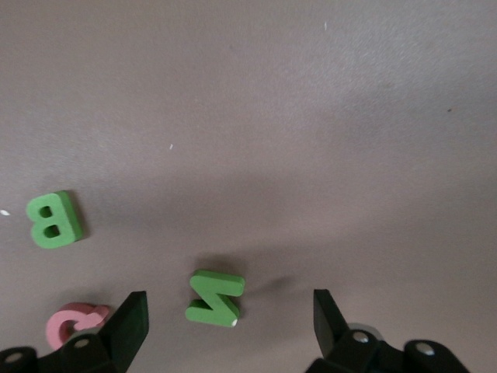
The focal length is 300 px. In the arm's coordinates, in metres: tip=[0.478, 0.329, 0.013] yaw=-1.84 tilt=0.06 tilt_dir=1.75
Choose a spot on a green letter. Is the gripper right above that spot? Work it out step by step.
Green letter: pixel (56, 228)
Where the gripper would land: (232, 289)
Error right in the picture ≈ -0.105 m
Error up in the picture ≈ 0.034 m
Picture right, in the arm's axes = (cos(yaw), sin(yaw)) = (cos(-1.84), sin(-1.84)) = (-0.266, -0.964)
Picture up, in the arm's axes = (-sin(yaw), cos(yaw)) = (0.964, -0.266)
Move = error right × picture right + error up × picture up = -0.105 × (-0.266, -0.964) + 0.034 × (0.964, -0.266) = (0.061, 0.092) m
New position = tip + move = (0.478, 0.329) + (0.061, 0.092) = (0.539, 0.421) m
Distance to move = √(0.061² + 0.092²) = 0.110 m
Lined up (within 0.02 m)? 0.110 ≥ 0.02, so no
